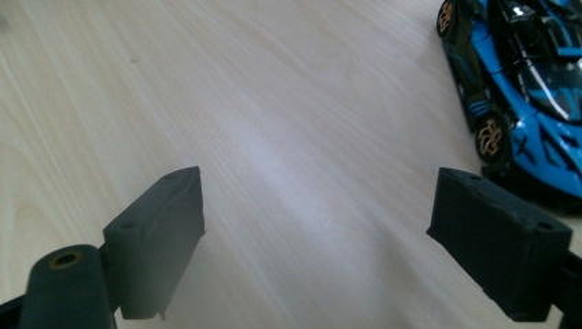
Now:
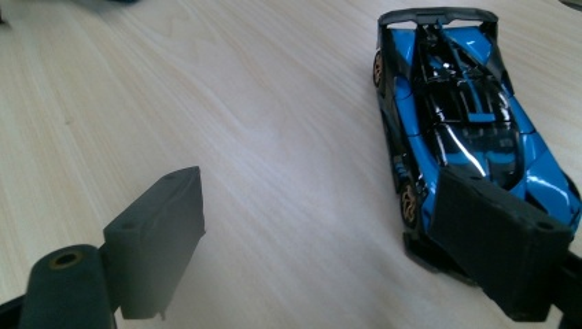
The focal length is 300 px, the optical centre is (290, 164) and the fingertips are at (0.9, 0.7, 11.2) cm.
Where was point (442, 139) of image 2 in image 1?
[524, 76]
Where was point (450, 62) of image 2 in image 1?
[530, 4]
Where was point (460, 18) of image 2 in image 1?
out of view
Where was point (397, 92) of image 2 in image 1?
[472, 35]
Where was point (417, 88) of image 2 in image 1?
[495, 29]
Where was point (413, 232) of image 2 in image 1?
[495, 164]
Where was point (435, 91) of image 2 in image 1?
[519, 29]
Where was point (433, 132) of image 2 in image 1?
[517, 69]
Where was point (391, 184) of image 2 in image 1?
[464, 124]
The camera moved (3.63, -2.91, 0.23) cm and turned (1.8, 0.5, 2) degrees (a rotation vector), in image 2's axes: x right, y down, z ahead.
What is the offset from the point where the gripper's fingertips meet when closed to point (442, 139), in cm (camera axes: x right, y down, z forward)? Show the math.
Match in image 1: (524, 76)
Lens distortion: small
Corrected for the turn = (524, 76) rotated by (-1.8, -0.5, -2) degrees = (515, 79)
Disparity in x = 515 - 442 = 73 px
Pixels from centre = 515 - 290 = 225 px
Depth = (focal length * move right - pixels from centre * move ahead) / disparity = (300 * 3.63 - 225 * 0.23) / 73 = (1089 - 51.75) / 73 = 1037.25 / 73 = 14.2 cm
Right of the camera = (x - centre x) * depth / focal length = (442 - 290) * 14.2 / 300 = 7.2 cm
Down from the camera = (y - centre y) * depth / focal length = (139 - 164) * 14.2 / 300 = -1.2 cm
From the fingertips = (right, down, depth) - fingertips = (7.2, -1.2, 14.2) - (0.9, 0.7, 11.2) = (6.3, -1.9, 3.0) cm
Between the fingers? no
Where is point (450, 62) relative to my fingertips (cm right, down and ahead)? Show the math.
Match in image 1: (530, 4)
Lens distortion: small
Corrected for the turn = (530, 4) rotated by (-1.8, -0.5, -2) degrees = (516, 9)
Disparity in x = 516 - 450 = 66 px
Pixels from centre = 516 - 290 = 226 px
Depth = (focal length * move right - pixels from centre * move ahead) / disparity = (300 * 3.63 - 226 * 0.23) / 66 = (1089 - 51.98) / 66 = 1037.02 / 66 = 15.7 cm
Right of the camera = (x - centre x) * depth / focal length = (450 - 290) * 15.7 / 300 = 8.4 cm
Down from the camera = (y - centre y) * depth / focal length = (62 - 164) * 15.7 / 300 = -5.3 cm
From the fingertips = (right, down, depth) - fingertips = (8.4, -5.3, 15.7) - (0.9, 0.7, 11.2) = (7.5, -6.0, 4.5) cm
Between the fingers? no
